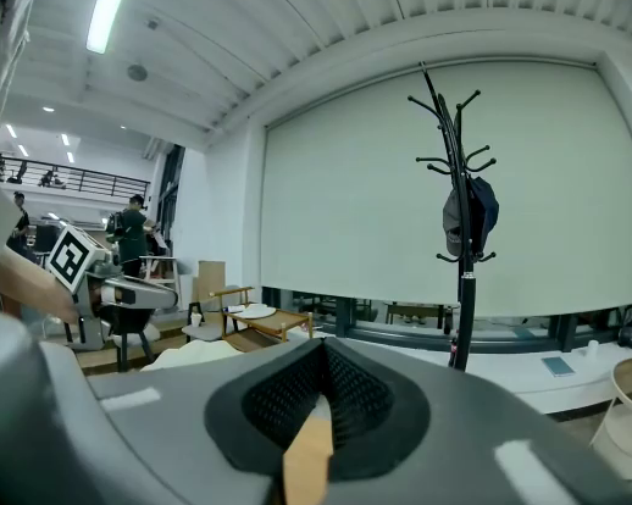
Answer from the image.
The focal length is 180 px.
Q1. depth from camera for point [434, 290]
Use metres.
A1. 0.994 metres from the camera.

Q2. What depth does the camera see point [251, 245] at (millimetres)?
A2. 1807 millimetres from the camera.

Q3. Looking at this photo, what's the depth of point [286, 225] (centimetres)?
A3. The depth is 167.7 centimetres.

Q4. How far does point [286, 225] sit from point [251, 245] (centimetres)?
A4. That's roughly 43.1 centimetres.

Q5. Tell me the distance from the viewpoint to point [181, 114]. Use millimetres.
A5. Roughly 1770 millimetres.

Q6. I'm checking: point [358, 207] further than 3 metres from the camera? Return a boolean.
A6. false

